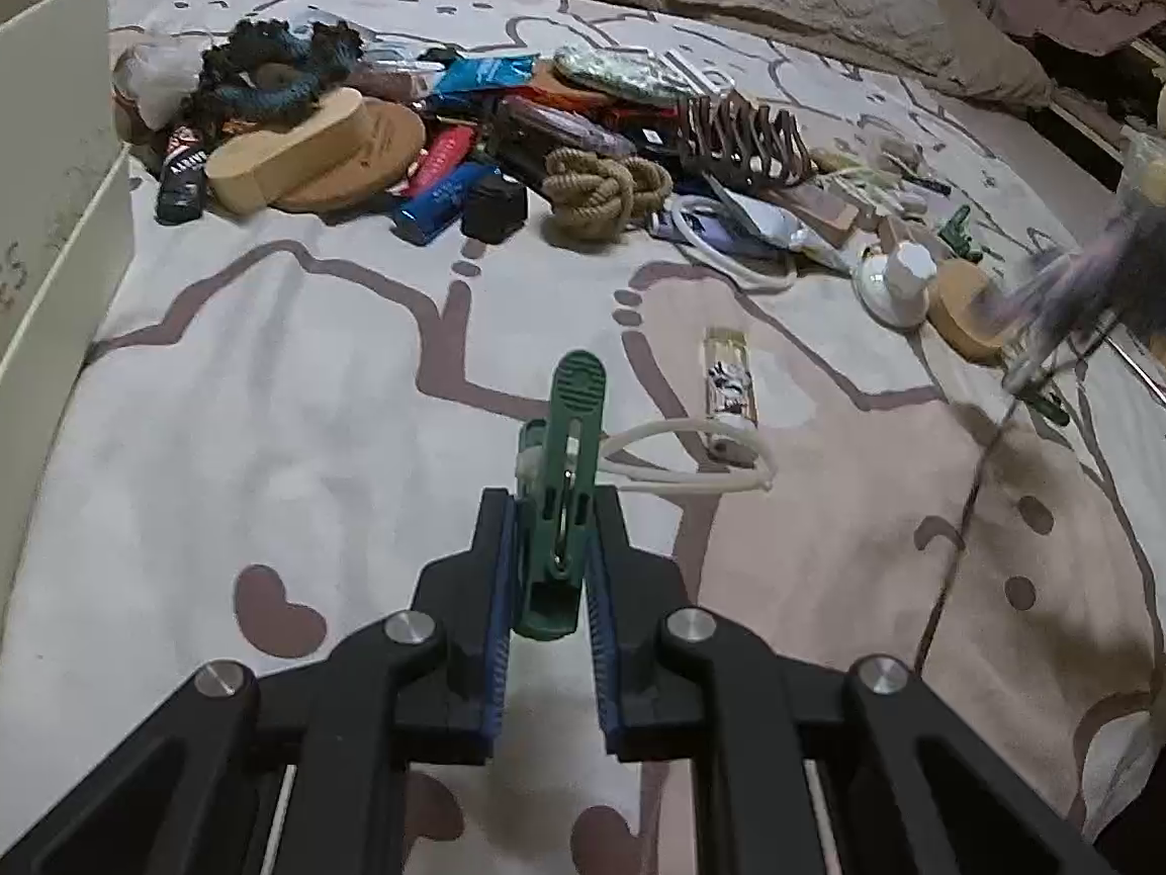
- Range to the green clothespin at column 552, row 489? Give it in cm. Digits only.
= 10.8
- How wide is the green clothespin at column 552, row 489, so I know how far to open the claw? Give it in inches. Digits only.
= 0.5
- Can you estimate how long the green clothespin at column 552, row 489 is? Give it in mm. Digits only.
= 54
